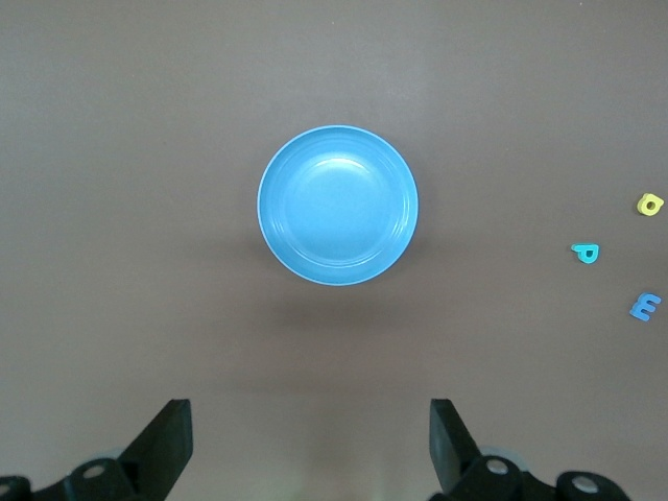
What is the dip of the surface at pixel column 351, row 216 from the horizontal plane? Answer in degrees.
2°

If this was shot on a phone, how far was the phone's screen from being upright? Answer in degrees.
77°

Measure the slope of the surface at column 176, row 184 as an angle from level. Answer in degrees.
0°

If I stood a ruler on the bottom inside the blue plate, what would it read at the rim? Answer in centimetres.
2 centimeters

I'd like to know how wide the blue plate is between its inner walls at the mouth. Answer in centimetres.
19 centimeters

